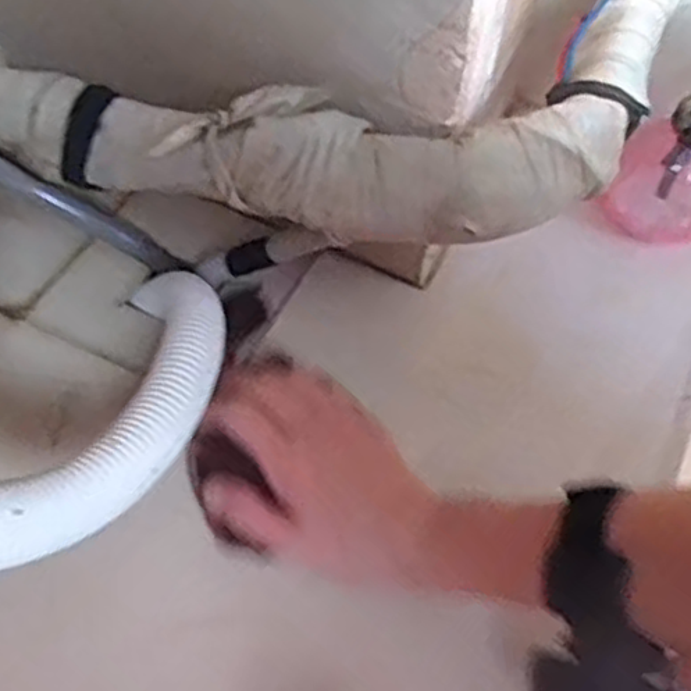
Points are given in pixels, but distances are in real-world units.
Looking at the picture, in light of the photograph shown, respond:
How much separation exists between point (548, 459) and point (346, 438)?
136 mm

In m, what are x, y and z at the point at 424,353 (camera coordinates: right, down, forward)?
(0.051, 0.005, 0.561)

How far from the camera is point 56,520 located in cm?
35.3

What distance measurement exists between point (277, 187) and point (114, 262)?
0.540 ft

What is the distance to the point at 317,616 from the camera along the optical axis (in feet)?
1.484

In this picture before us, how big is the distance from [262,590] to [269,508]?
45 millimetres

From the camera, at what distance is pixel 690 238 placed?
0.608 m

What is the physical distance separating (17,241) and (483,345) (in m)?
0.314

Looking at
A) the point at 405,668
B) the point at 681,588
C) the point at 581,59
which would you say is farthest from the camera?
the point at 581,59

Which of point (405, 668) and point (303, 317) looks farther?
point (303, 317)

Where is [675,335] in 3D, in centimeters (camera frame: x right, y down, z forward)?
(21.0, -0.6, 56.1)

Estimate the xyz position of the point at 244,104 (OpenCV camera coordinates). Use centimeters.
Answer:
(-5.5, -12.9, 47.8)

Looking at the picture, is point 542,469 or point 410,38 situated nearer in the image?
point 410,38

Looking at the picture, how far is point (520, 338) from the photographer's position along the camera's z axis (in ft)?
1.825

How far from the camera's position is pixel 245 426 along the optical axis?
1.546 ft

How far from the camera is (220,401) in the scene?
0.485 meters

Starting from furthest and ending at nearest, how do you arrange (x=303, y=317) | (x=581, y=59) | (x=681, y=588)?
(x=303, y=317), (x=581, y=59), (x=681, y=588)

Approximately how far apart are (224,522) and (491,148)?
24.0 cm

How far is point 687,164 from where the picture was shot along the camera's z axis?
57.7cm

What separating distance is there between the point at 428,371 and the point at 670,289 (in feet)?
0.562

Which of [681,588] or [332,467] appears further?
[332,467]

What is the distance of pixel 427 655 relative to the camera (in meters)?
0.446

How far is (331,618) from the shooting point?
0.452m
